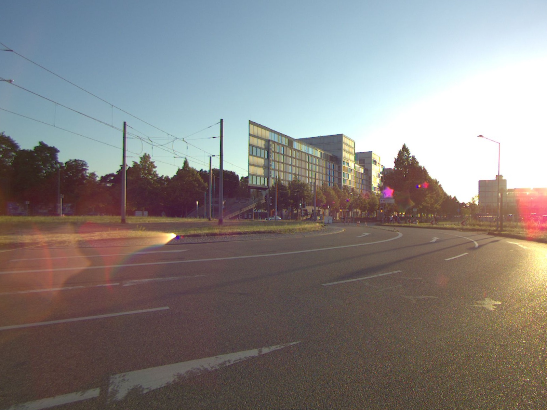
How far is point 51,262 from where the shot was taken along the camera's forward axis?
860 centimetres

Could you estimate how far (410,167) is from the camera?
6160cm

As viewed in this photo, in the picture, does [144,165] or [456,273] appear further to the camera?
[144,165]

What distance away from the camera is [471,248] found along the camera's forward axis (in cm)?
1312

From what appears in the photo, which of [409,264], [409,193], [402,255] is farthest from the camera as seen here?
[409,193]

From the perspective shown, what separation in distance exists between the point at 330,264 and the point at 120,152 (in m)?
26.8

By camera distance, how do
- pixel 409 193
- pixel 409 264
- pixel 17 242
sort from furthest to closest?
1. pixel 409 193
2. pixel 17 242
3. pixel 409 264

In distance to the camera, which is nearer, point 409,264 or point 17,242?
point 409,264

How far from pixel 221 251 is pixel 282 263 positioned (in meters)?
2.76

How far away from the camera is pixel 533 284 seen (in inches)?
265

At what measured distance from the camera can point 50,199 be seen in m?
78.1

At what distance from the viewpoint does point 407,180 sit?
2410 inches

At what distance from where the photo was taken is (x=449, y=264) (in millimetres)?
8843

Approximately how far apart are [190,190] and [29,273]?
221 ft

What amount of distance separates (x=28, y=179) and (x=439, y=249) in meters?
81.4

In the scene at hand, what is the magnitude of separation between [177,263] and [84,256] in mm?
3061

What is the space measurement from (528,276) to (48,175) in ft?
298

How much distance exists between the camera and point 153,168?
74.8m

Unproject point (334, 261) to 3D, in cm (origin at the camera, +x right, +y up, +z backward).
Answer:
(169, -151, -919)

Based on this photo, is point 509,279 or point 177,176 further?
point 177,176

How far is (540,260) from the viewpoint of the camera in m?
10.1

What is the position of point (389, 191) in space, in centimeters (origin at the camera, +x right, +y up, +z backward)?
(2335, 270, -6638)

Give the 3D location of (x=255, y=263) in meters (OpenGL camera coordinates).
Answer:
(-0.45, -1.45, -8.79)
